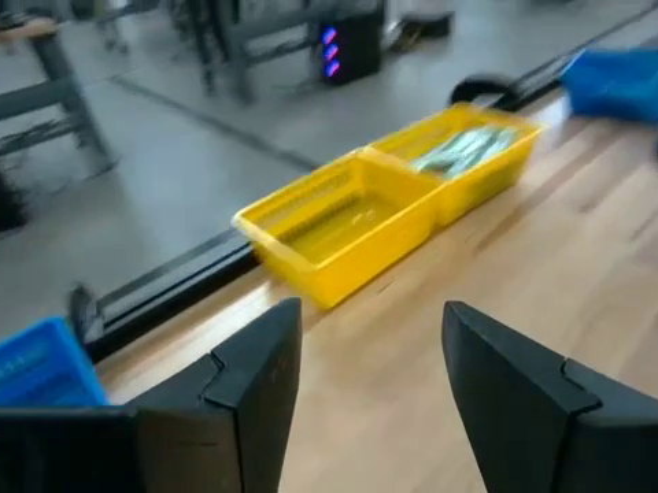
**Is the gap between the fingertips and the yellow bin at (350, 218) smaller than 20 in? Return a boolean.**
true

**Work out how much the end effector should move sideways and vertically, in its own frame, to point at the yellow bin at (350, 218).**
0.1 in right and 2.7 in down

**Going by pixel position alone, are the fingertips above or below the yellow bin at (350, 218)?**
below

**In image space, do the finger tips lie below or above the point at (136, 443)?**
above

